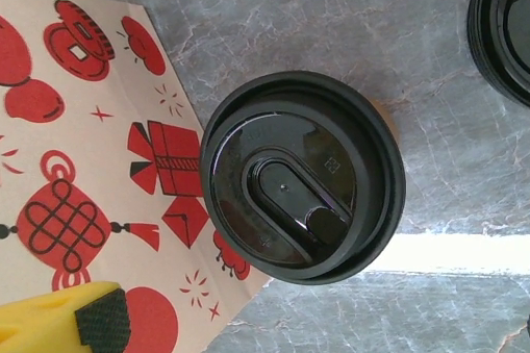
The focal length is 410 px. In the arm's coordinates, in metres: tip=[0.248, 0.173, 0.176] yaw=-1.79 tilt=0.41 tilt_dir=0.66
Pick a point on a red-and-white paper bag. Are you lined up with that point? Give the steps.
Red-and-white paper bag: at (83, 160)
Where the gripper would land: (382, 209)
Error right in the image ~ -0.139 m
Error up in the image ~ 0.010 m
Image right, in the arm's axes = (cos(yaw), sin(yaw)) = (cos(-1.79), sin(-1.79)) = (-0.217, -0.976)
Image up, in the arm's axes = (-sin(yaw), cos(yaw)) = (0.976, -0.217)
Move = error right * image right + error up * image up = -0.139 * (-0.217, -0.976) + 0.010 * (0.976, -0.217) = (0.040, 0.133) m
Goal = tip + move = (0.248, 0.173) + (0.040, 0.133) = (0.288, 0.306) m
Length of the move = sqrt(0.040**2 + 0.133**2) = 0.139 m
Lined up (within 0.02 m)? 0.139 >= 0.02, so no
